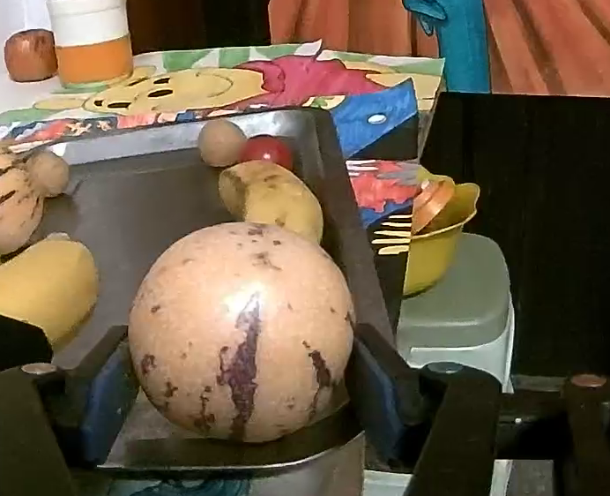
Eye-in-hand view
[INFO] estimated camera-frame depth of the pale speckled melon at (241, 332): 118 millimetres
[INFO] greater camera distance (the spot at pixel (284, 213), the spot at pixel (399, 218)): The spot at pixel (399, 218)
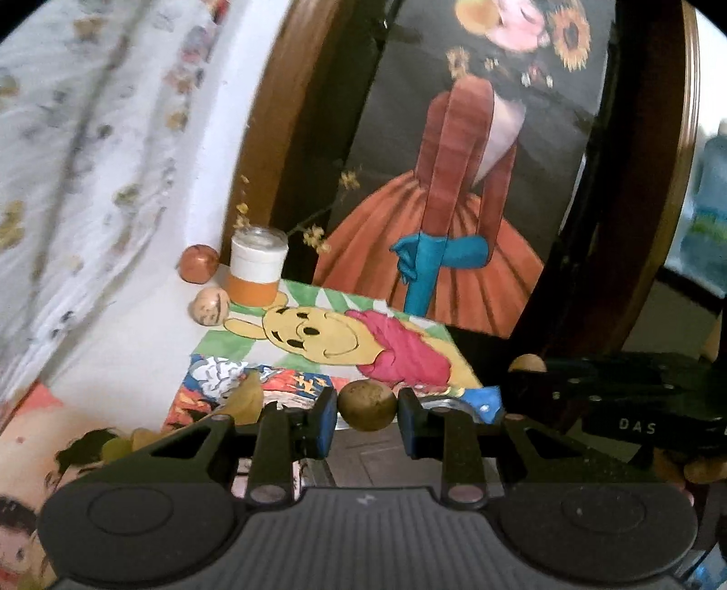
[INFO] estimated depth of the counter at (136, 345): 318 millimetres
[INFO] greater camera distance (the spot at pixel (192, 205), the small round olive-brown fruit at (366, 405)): The spot at pixel (192, 205)
